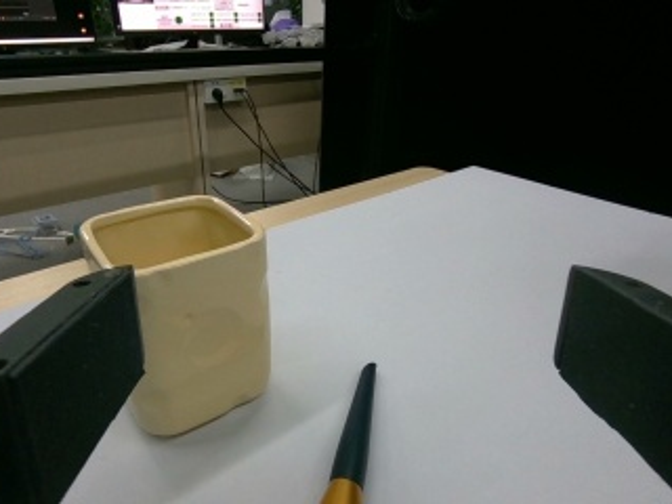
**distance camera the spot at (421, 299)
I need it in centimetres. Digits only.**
38.5

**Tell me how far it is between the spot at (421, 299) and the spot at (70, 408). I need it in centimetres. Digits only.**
34.0

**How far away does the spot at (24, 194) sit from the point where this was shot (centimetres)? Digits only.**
133.0

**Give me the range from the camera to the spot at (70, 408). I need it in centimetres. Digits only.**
6.3

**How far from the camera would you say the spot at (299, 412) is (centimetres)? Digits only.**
26.4

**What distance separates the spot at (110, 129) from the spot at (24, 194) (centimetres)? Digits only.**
32.9

